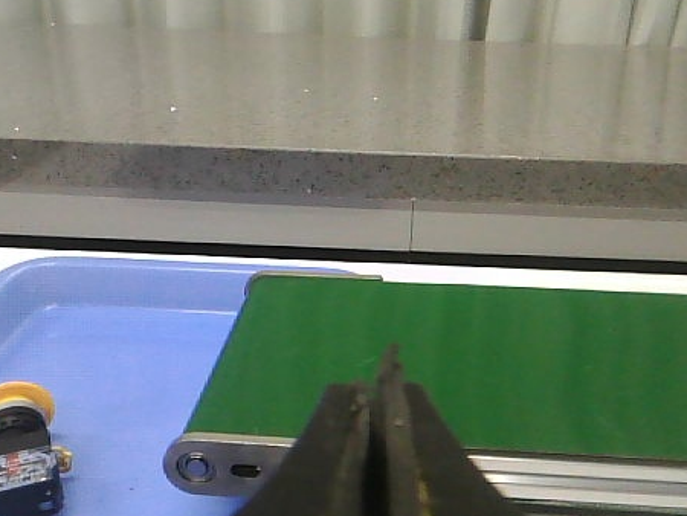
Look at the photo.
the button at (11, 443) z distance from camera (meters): 0.36
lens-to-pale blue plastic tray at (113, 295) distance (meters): 0.54
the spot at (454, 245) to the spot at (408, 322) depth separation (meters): 0.23
